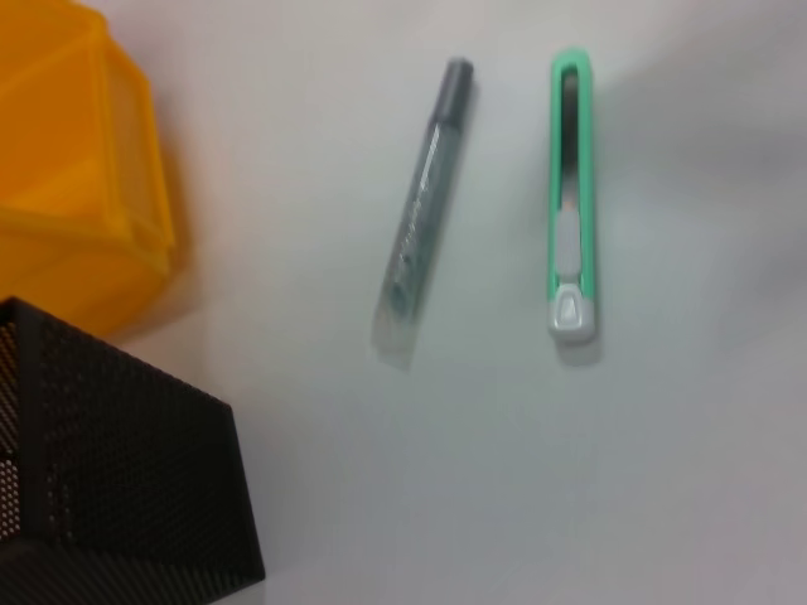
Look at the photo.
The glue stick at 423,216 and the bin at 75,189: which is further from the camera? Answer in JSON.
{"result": "bin"}
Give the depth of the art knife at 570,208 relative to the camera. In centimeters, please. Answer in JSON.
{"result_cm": 31.2}
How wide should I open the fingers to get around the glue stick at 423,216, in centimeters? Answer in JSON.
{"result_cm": 1.9}
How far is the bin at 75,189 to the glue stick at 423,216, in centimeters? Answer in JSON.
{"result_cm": 21.6}
